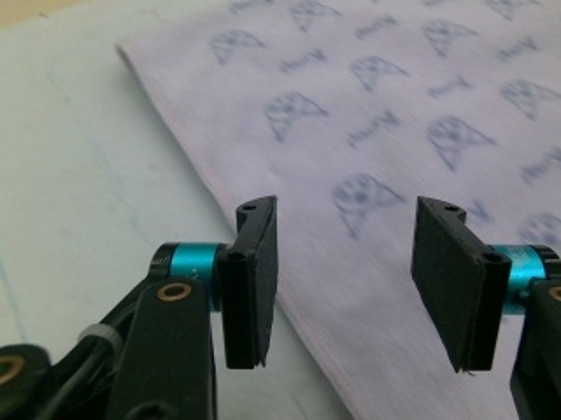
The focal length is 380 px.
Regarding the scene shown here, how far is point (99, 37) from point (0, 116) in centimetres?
7.2

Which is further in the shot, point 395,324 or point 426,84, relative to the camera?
point 426,84

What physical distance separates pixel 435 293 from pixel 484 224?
9.4 centimetres

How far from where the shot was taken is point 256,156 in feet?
0.616

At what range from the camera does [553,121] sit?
0.628ft

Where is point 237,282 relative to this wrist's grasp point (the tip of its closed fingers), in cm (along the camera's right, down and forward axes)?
(-2.7, 0.6, -3.8)

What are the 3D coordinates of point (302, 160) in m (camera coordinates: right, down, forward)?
(0.011, -0.024, 0.185)

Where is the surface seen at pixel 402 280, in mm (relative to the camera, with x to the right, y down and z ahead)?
(50, 29, 153)

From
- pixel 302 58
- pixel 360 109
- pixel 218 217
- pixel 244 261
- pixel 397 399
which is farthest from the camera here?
pixel 302 58

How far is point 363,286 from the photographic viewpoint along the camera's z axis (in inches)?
6.03

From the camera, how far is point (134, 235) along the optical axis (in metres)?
0.169

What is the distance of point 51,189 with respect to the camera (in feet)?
0.600

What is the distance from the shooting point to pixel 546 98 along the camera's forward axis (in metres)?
0.199

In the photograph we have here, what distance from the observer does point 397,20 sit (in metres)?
0.237

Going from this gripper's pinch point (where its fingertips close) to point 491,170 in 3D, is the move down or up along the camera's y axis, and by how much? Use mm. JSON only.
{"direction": "up", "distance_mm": 27}

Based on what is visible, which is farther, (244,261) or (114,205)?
(114,205)

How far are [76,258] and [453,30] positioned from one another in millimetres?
244

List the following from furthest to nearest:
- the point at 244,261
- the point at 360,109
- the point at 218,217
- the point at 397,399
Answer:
the point at 360,109
the point at 218,217
the point at 397,399
the point at 244,261

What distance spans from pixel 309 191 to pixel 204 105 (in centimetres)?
7.7

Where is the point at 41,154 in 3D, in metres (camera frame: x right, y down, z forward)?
(-0.115, -0.027, 0.193)

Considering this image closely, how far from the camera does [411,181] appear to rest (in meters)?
0.177

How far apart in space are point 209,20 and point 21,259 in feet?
0.561

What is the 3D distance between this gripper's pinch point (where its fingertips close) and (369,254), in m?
0.052

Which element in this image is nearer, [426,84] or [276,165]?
[276,165]

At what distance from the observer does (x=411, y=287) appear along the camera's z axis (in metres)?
0.152

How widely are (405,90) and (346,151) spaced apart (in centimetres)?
5.6

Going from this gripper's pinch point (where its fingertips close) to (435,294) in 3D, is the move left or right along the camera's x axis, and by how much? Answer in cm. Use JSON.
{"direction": "right", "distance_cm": 1.9}
